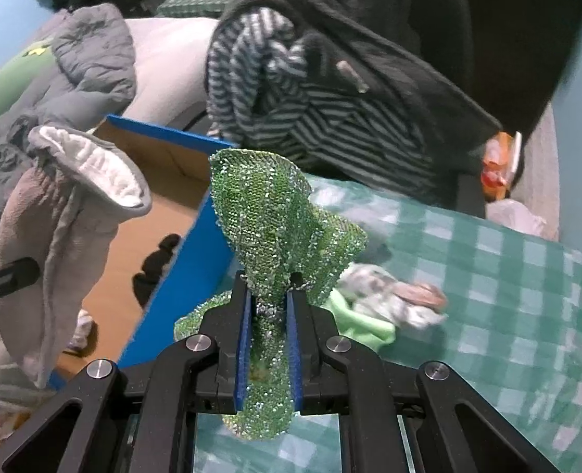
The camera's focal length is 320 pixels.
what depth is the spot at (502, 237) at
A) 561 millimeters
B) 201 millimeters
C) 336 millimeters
C
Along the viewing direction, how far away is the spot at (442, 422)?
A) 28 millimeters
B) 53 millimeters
B
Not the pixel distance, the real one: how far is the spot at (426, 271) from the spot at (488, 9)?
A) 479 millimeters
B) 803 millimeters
B
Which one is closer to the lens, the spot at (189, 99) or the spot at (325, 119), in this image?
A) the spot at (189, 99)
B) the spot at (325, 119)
B
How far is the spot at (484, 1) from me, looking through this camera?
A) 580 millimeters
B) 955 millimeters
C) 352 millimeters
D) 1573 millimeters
A
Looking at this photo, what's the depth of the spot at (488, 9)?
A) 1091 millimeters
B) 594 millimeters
B
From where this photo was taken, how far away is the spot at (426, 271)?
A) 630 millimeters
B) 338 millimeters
B
